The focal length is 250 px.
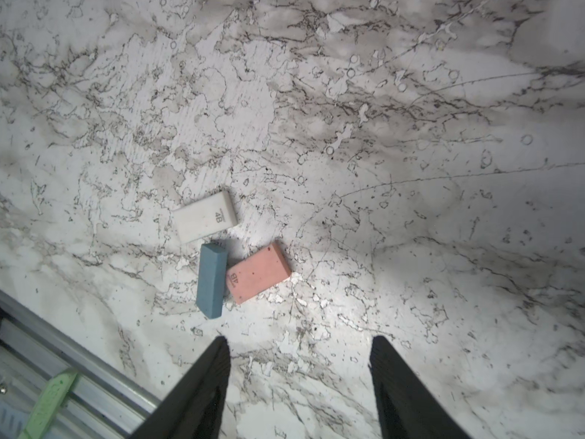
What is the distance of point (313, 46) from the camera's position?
0.165 metres

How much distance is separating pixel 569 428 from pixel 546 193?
0.131 metres

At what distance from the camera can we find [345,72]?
161mm

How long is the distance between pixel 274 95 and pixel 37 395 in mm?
342

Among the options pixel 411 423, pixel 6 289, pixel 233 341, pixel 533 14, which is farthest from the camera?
pixel 6 289

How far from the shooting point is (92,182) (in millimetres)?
221

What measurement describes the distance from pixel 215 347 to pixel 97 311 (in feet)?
0.676

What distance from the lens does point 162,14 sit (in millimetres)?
192

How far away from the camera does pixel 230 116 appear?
184 mm

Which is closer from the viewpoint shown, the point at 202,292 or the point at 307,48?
the point at 307,48

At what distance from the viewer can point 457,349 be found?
0.158m

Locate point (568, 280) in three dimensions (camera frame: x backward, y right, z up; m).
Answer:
(-0.139, 0.160, -0.033)

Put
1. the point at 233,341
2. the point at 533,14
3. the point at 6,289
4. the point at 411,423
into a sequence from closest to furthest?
1. the point at 411,423
2. the point at 533,14
3. the point at 233,341
4. the point at 6,289

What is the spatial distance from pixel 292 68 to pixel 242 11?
55 mm

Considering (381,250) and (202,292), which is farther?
(202,292)

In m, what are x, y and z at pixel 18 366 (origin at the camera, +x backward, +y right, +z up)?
(-0.259, -0.267, -0.134)

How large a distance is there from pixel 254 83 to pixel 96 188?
0.529 ft

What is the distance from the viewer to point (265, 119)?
0.583 ft

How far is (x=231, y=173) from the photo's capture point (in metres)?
0.188

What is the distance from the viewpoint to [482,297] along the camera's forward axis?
152mm

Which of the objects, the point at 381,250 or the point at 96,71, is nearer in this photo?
the point at 381,250

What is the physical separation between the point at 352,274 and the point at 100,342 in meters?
0.231

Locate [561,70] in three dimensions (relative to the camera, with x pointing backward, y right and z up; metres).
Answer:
(-0.132, 0.151, 0.078)
